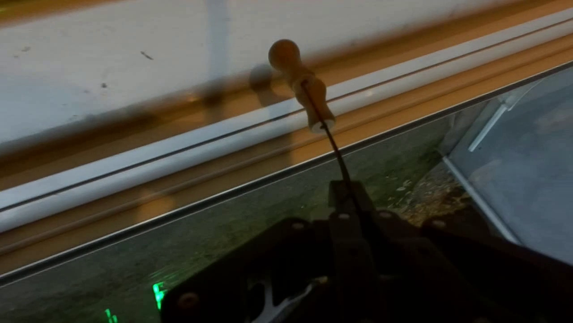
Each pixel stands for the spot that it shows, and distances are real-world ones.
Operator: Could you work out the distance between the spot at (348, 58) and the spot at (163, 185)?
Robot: 7.4 in.
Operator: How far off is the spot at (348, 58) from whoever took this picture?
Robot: 10.9 in.
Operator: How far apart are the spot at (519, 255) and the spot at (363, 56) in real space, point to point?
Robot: 8.4 in.
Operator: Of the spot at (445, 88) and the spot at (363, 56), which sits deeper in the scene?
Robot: The spot at (445, 88).
